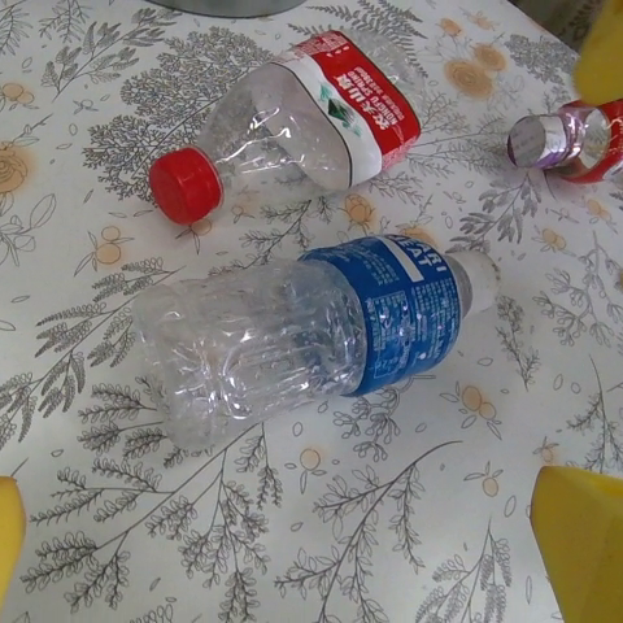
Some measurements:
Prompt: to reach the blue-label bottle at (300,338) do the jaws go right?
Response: Yes

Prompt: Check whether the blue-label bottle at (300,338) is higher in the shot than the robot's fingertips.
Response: Yes

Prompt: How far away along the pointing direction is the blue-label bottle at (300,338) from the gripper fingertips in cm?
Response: 8.3cm

